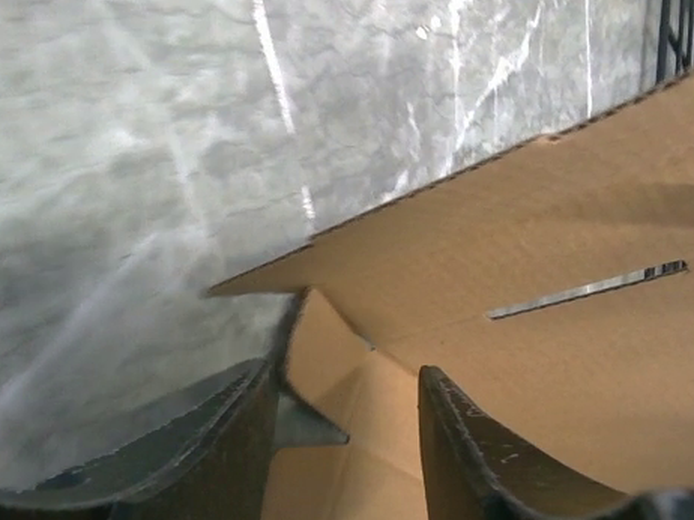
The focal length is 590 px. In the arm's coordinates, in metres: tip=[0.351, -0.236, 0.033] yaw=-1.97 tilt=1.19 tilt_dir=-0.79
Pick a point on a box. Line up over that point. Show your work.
Box: pixel (630, 281)
Going straight down, the gripper lands at: (316, 377)
Error right in the image ≈ 0.037 m
Error up in the image ≈ 0.022 m
Image right, in the arm's axes = (cos(yaw), sin(yaw)) = (cos(-1.97), sin(-1.97)) = (-0.389, -0.921)
Image up, in the arm's axes = (-sin(yaw), cos(yaw)) = (0.921, -0.389)
Move = error right × image right + error up × image up = 0.037 × (-0.389, -0.921) + 0.022 × (0.921, -0.389) = (0.006, -0.043) m
Target = tip + move = (0.351, -0.236) + (0.006, -0.043) = (0.357, -0.279) m
Distance to move = √(0.006² + (-0.043)²) = 0.043 m
Lined up before the move (within 0.02 m)? 0.043 ≥ 0.02, so no
